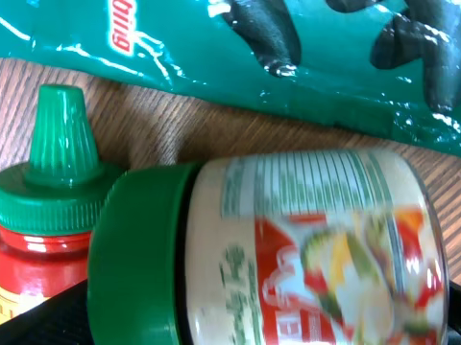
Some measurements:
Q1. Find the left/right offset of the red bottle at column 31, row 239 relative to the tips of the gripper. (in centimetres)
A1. Close to 7.4 cm to the left.

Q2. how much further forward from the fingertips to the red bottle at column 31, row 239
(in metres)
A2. 0.007 m from the fingertips.

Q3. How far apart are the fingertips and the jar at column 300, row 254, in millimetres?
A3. Distance is 34 mm.

